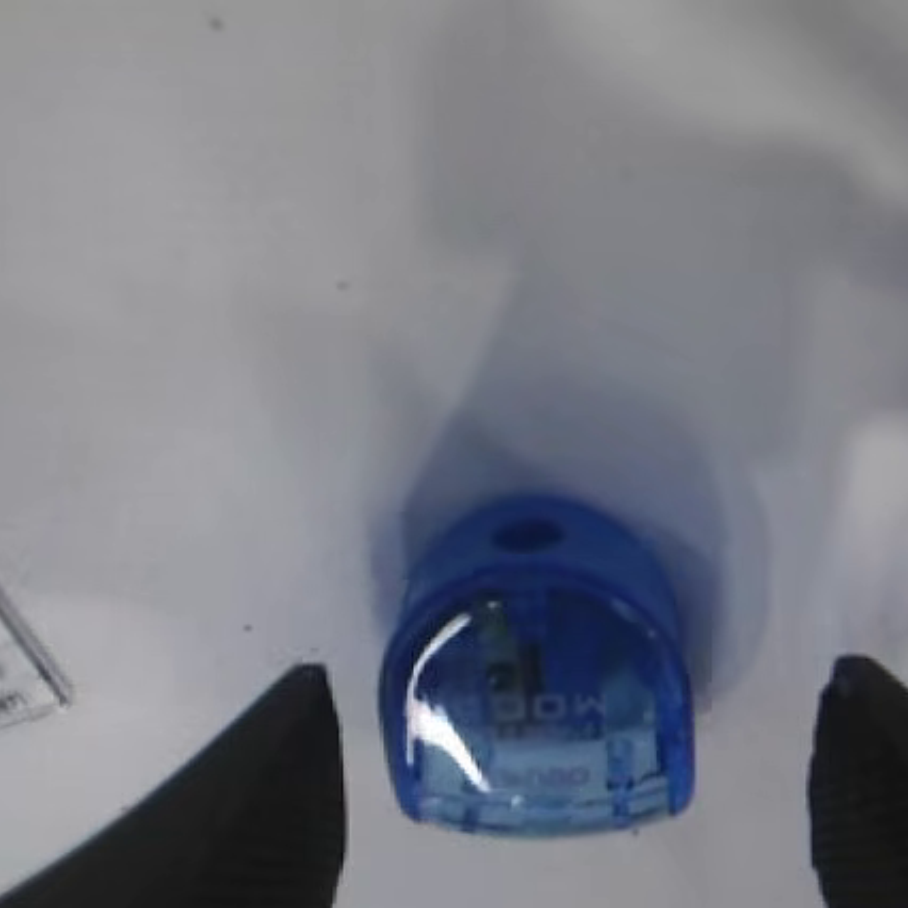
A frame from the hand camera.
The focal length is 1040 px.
Edge to edge, the sharpener at (538, 695) spans 1.4 inches.
The sharpener at (538, 695) sits 4.6 inches from the camera.
